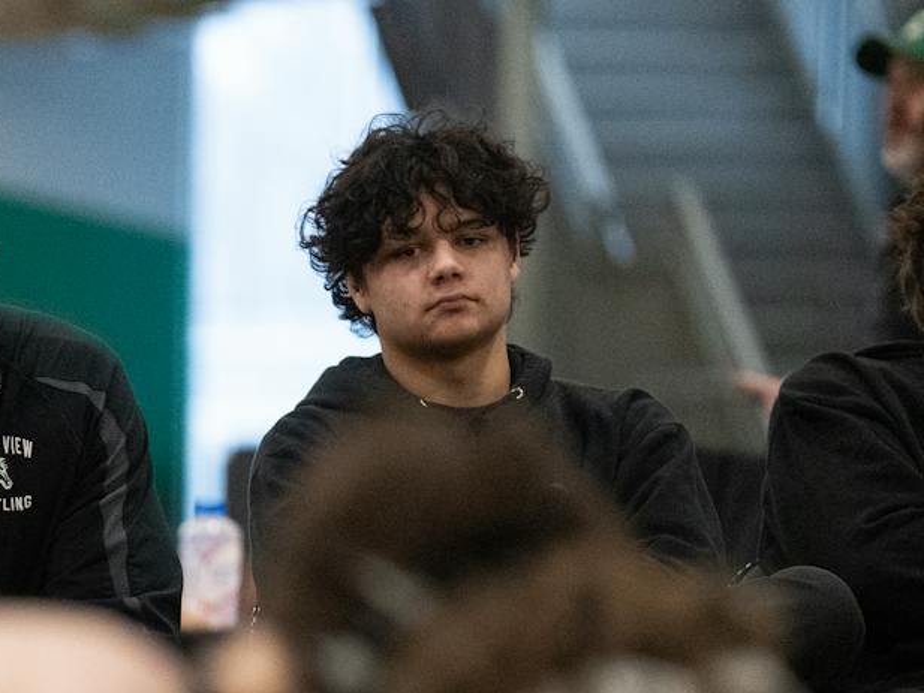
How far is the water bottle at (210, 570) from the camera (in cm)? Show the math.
Edge pixels: (210, 510), (210, 632)
Actual size ≈ 29.5 cm
Apparent size = 632 - 510 = 122 px
Focal length ≈ 6100 px
Distance from the camera = focal length × actual size / apparent size = 6100 × 29.5 / 122 = 1475.0 cm
